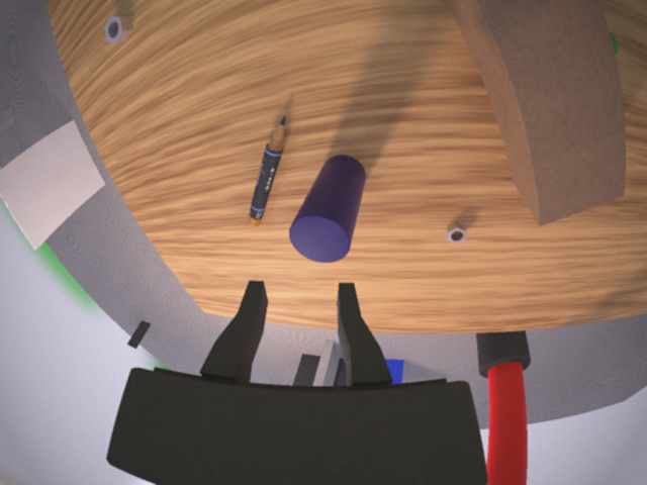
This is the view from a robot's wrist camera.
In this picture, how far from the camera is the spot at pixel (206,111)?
19.4 cm.
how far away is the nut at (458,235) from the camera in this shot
21.5 cm.
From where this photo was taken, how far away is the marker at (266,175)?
20.9 cm.
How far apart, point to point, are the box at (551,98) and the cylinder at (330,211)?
13.3 cm.
